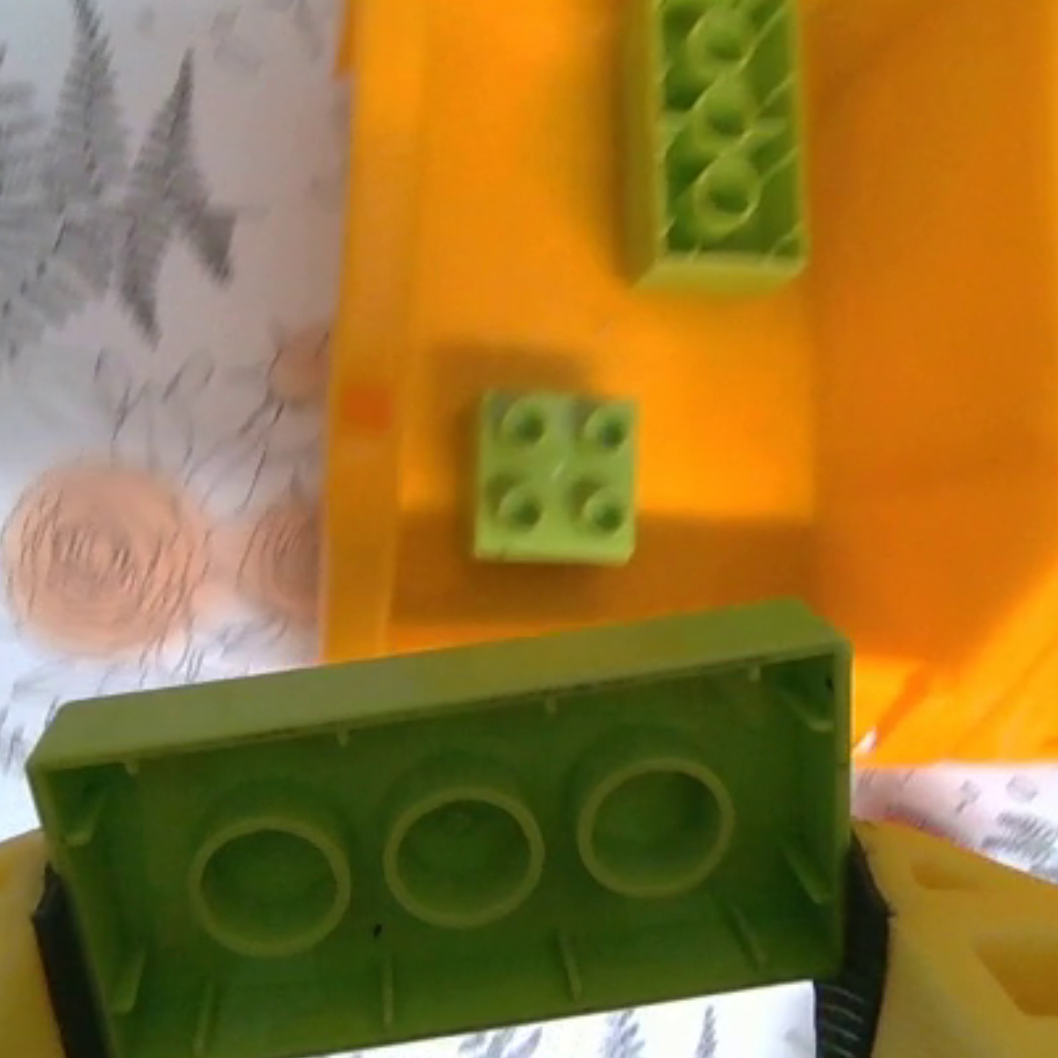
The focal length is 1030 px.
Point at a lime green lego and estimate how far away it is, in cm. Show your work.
Location: (448, 840)
Opposite edges: (71, 897), (847, 785)
Apparent size = √((847 − 71)² + (897 − 785)²) = 784 px
True size ≈ 6.3 cm
Distance = focal length × true size ÷ apparent size = 1030 × 6.3 ÷ 784 = 8.3 cm
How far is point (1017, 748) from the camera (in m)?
0.194
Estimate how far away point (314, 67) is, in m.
0.220
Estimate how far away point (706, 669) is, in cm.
8.0
